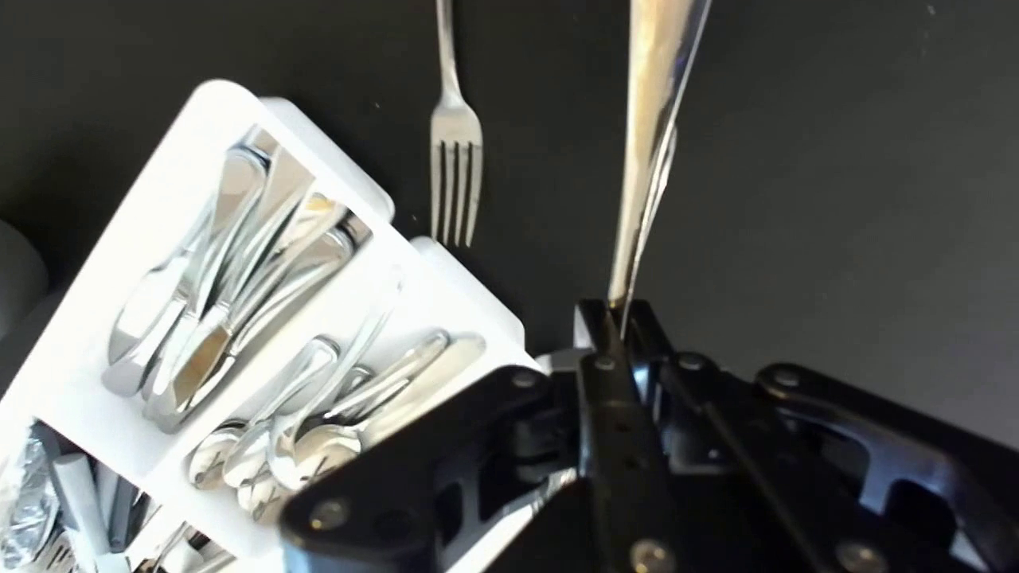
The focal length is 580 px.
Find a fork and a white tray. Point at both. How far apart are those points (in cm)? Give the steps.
Fork: pixel (454, 120), depth ≈ 26.7 cm
White tray: pixel (58, 392), depth ≈ 36.7 cm
Offset across the image ≈ 29.6 cm
Depth offset = 36.7 - 26.7 = 10.0 cm
Total distance = sqrt(offset across the image^2 + depth offset^2) = sqrt(29.6^2 + 10.0^2) = 31.2 cm
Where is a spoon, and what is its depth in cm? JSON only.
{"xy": [309, 364], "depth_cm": 34.8}
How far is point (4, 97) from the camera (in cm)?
30.9
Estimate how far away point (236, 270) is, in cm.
31.2
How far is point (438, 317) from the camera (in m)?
0.319
